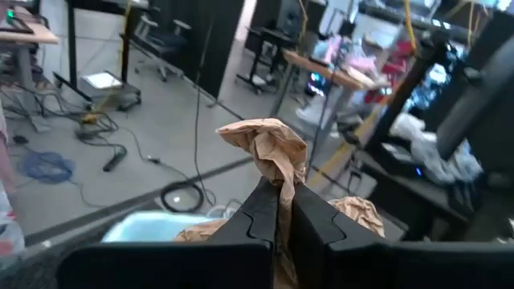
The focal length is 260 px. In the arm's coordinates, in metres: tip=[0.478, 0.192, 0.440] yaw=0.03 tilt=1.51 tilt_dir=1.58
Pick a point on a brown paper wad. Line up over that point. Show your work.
Brown paper wad: at (269, 148)
Where the gripper would land: (283, 192)
Error right in the image ≈ -0.012 m
Error up in the image ≈ 0.000 m
Image right, in the arm's axes = (cos(yaw), sin(yaw)) = (cos(0.03), sin(0.03)) = (1.000, 0.030)
Image up, in the arm's axes = (-sin(yaw), cos(yaw)) = (-0.030, 1.000)
Move = error right * image right + error up * image up = -0.012 * (1.000, 0.030) + 0.000 * (-0.030, 1.000) = (-0.012, 0.000) m
New position = tip + move = (0.478, 0.192) + (-0.012, 0.000) = (0.466, 0.192) m
Length of the move = sqrt((-0.012)^2 + 0.000^2) = 0.012 m
Lined up to begin with (within 0.02 m)? 0.012 < 0.02, so yes
